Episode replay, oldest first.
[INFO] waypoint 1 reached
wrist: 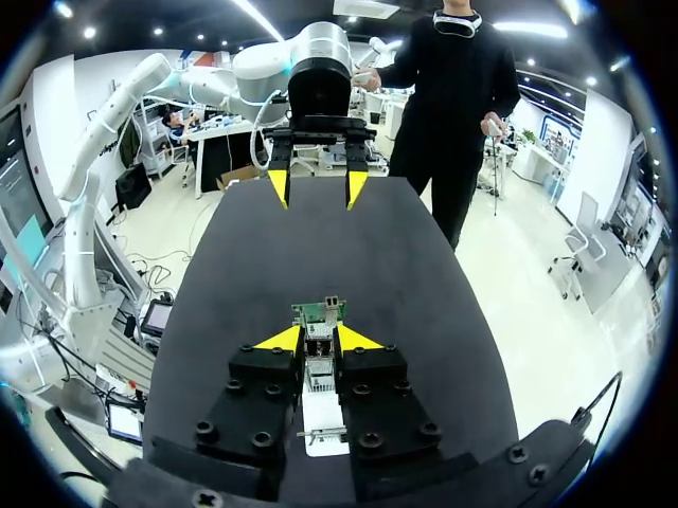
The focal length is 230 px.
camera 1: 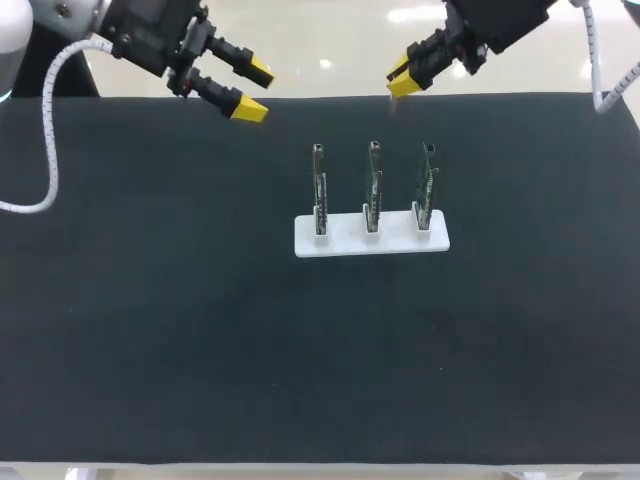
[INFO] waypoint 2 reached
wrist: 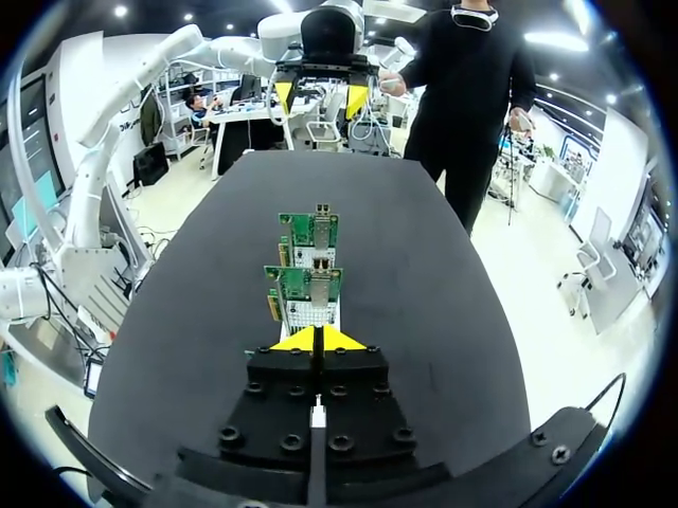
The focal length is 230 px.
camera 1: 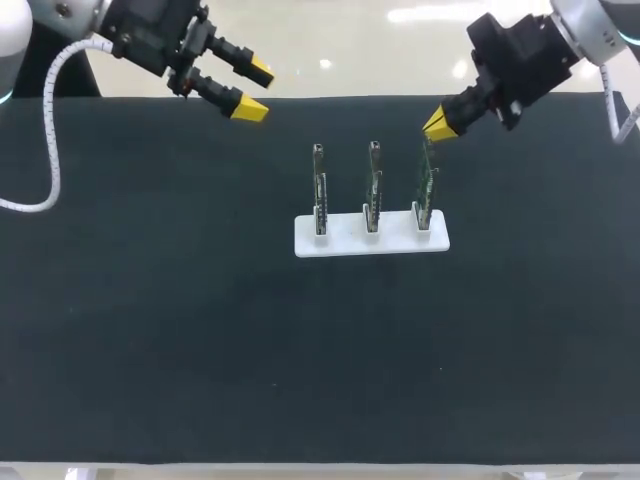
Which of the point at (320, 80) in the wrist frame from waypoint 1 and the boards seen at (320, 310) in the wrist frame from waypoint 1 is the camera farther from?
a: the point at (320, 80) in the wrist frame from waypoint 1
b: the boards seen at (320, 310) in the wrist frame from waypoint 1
b
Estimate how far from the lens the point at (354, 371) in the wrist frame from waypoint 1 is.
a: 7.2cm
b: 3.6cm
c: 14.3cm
a
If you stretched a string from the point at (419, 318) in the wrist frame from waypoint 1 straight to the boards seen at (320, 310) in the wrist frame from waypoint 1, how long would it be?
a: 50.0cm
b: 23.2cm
b
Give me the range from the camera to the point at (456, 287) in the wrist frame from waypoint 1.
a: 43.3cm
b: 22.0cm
a
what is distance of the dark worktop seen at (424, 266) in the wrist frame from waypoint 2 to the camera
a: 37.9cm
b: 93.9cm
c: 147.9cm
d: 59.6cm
a
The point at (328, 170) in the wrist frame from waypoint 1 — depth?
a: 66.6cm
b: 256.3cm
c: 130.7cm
b
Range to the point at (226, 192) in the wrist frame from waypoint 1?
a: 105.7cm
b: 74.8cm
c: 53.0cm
b
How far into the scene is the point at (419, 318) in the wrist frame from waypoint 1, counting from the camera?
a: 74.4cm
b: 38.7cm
b
